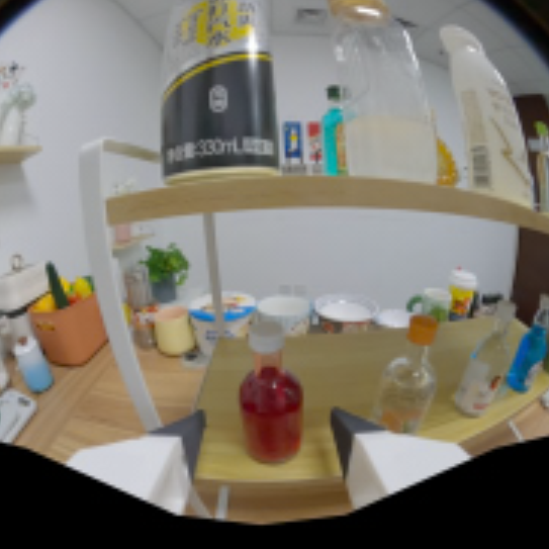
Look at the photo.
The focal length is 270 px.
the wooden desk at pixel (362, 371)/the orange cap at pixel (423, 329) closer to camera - The orange cap
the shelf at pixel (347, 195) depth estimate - 8 cm
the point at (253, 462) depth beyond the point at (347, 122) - 3 cm
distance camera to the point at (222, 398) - 21 cm
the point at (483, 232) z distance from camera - 193 cm
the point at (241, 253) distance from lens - 196 cm
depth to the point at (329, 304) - 59 cm
